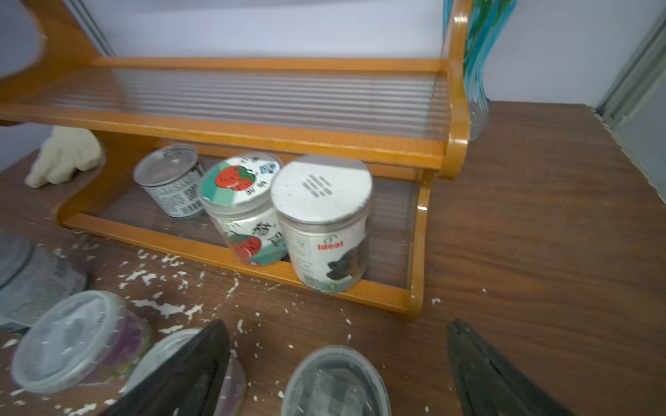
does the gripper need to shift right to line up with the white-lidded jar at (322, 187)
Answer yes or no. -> no
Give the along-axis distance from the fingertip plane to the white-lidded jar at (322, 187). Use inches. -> 4.3 inches
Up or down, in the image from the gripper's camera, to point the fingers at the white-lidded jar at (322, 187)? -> up
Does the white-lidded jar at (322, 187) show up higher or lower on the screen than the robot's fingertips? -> higher
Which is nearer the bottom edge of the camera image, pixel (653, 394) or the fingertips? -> pixel (653, 394)
